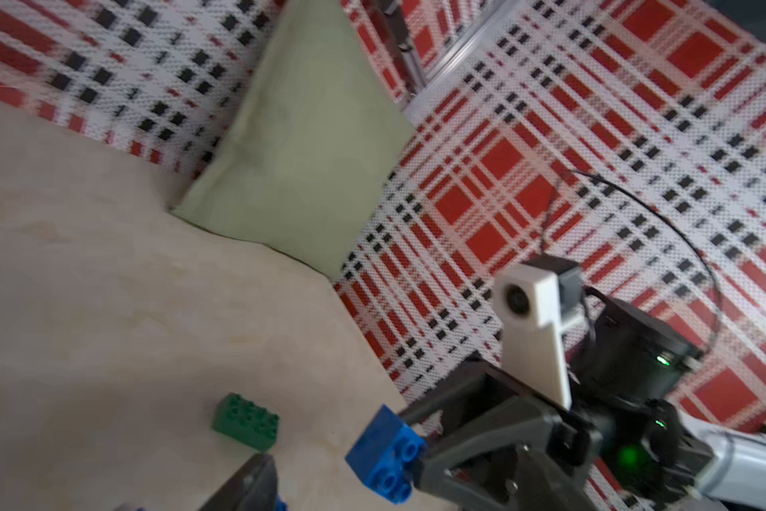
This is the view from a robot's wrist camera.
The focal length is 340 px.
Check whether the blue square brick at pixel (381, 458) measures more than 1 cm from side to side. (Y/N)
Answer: Y
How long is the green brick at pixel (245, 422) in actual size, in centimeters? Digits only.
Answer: 6.5
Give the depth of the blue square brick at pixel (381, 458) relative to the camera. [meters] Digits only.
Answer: 0.156
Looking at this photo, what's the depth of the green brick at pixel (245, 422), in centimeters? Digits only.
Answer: 33.9
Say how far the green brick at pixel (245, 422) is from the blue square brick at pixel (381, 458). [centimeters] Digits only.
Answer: 24.0
